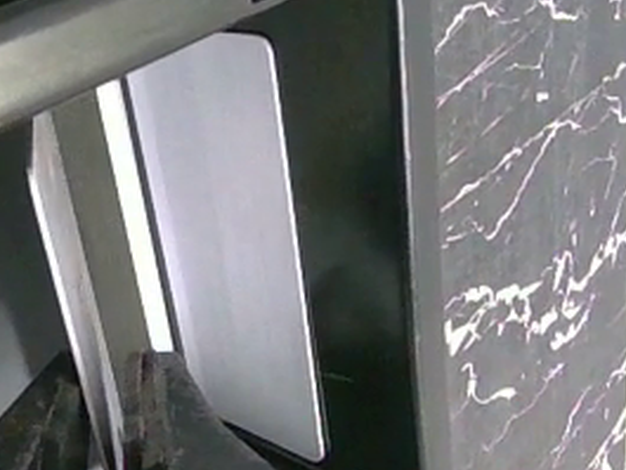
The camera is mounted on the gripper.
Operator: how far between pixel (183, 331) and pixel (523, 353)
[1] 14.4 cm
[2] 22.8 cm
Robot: 2
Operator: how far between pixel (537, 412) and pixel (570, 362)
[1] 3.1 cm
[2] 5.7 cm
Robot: 1
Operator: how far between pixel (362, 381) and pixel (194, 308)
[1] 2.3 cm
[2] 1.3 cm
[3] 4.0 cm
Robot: 3
